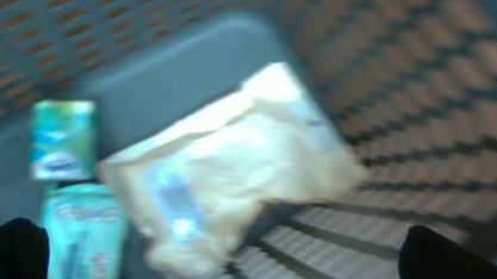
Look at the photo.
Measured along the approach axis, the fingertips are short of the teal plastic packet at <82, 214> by 8 in.
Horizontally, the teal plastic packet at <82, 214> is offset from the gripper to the left.
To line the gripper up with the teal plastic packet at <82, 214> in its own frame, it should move 5 in to the left and 7 in down.
